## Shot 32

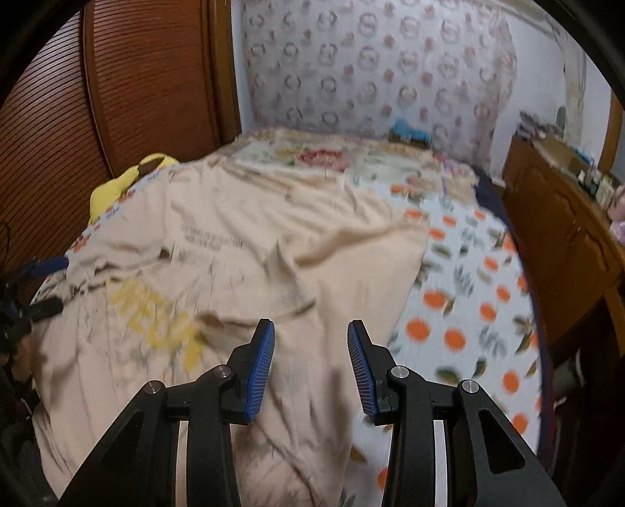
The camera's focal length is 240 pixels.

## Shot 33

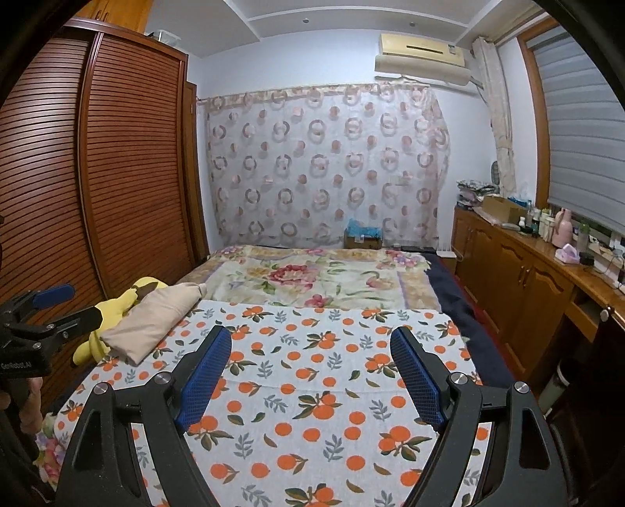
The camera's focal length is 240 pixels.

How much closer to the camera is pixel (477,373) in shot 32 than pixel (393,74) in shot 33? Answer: 136.5 centimeters
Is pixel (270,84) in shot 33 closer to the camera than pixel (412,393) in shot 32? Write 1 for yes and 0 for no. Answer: 0
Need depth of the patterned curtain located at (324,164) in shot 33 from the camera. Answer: ~196.4 centimeters
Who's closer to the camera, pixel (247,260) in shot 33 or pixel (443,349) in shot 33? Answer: pixel (443,349) in shot 33
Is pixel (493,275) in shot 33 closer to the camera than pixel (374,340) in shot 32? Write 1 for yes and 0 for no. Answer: 0
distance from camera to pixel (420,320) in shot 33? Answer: ~43.5 centimeters
